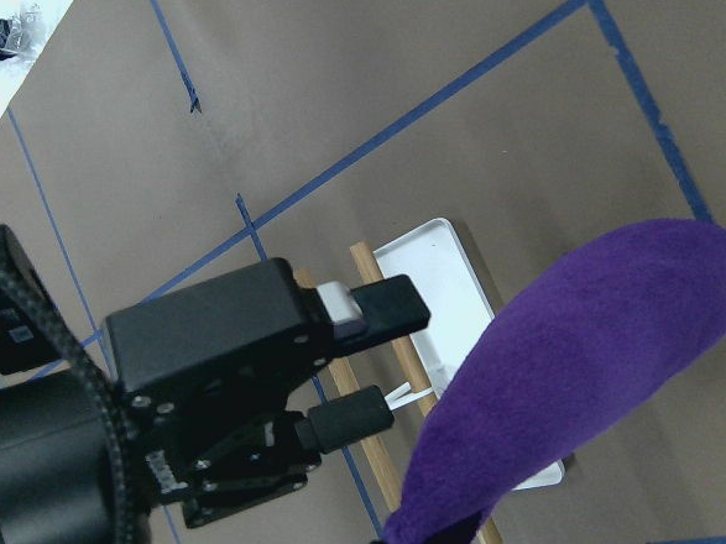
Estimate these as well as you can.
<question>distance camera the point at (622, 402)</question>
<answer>About 23.1 cm</answer>
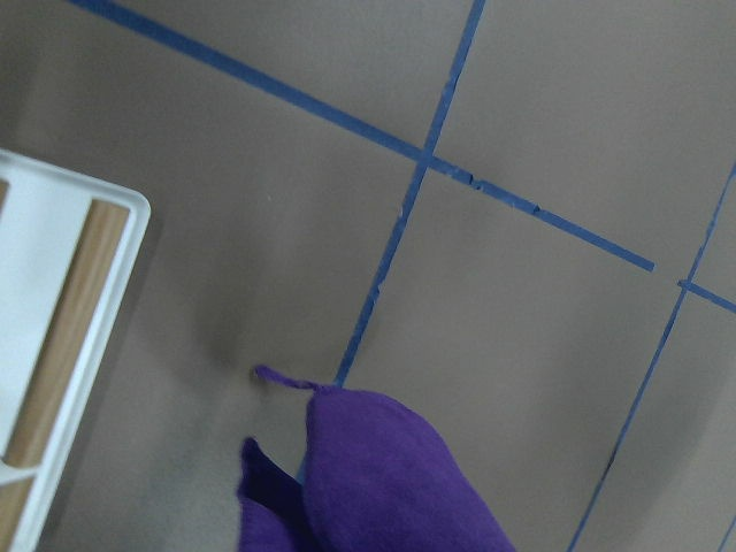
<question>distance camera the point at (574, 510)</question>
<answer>About 62.4 cm</answer>
